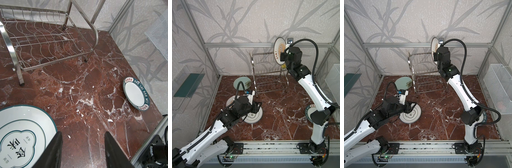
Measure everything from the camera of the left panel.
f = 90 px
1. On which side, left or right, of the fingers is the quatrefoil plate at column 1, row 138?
left
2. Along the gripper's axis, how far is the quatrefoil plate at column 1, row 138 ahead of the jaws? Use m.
approximately 0.096 metres
